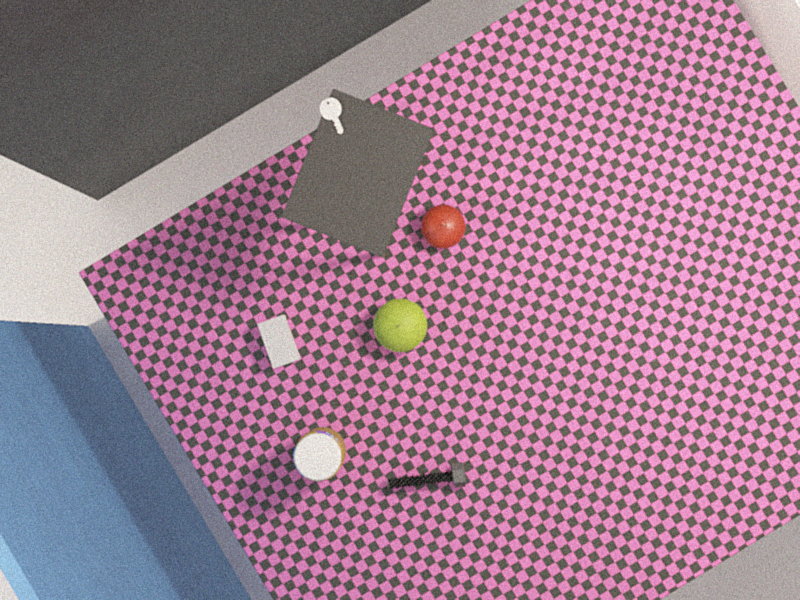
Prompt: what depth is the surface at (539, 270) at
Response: 2.1 meters

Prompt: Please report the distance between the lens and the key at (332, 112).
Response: 1.9 meters

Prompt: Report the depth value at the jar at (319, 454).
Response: 2.0 meters

